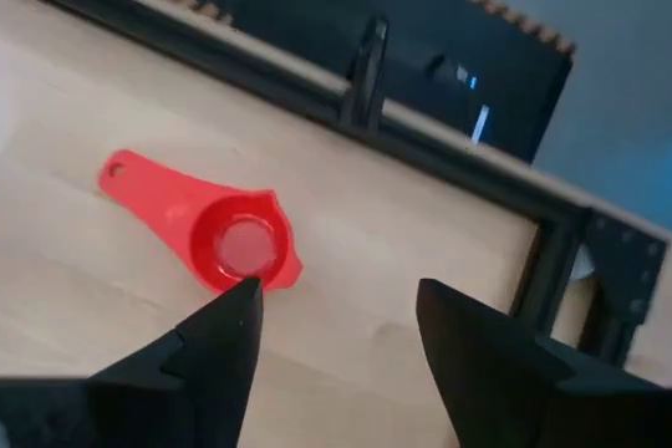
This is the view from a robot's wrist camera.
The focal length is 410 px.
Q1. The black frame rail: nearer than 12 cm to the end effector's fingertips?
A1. No.

